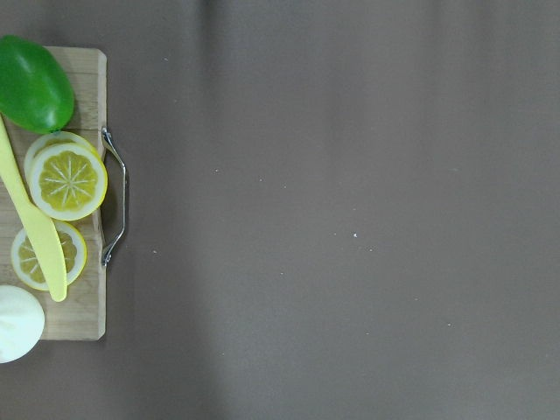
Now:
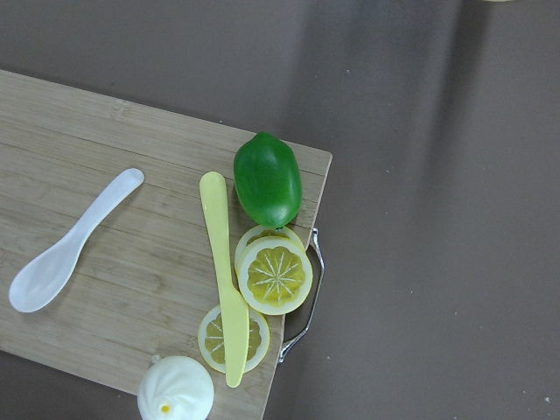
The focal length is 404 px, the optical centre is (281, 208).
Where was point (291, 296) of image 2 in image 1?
[90, 197]
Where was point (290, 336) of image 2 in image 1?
[110, 240]
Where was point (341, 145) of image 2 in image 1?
[113, 42]
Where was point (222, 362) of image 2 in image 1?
[43, 281]
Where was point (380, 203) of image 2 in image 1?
[166, 92]
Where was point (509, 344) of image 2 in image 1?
[312, 195]
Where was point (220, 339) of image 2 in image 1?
[35, 259]
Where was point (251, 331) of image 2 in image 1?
[63, 243]
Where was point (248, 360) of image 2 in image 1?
[69, 271]
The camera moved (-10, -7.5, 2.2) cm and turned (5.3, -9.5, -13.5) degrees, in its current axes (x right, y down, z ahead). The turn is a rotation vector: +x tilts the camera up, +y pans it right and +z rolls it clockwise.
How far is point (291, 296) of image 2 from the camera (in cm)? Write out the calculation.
In image 1: (90, 197)
Lens distortion: small
Corrected for the turn = (90, 197) rotated by (-5.3, 9.5, 13.5) degrees = (170, 200)
Parallax in x = 170 - 291 = -121 px
Pixels from centre = 170 - 281 = -111 px
Depth = (focal length * move right - pixels from centre * move ahead) / parallax = (404 * (-10) - (-111) * 2.2) / (-121) = (-4040 - (-244.2)) / (-121) = -3795.8 / (-121) = 31.4 cm
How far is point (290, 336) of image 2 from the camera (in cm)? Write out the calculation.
In image 1: (110, 240)
Lens distortion: small
Corrected for the turn = (110, 240) rotated by (-5.3, 9.5, 13.5) degrees = (176, 243)
Parallax in x = 176 - 290 = -114 px
Pixels from centre = 176 - 281 = -105 px
Depth = (focal length * move right - pixels from centre * move ahead) / parallax = (404 * (-10) - (-105) * 2.2) / (-114) = (-4040 - (-231)) / (-114) = -3809 / (-114) = 33.4 cm
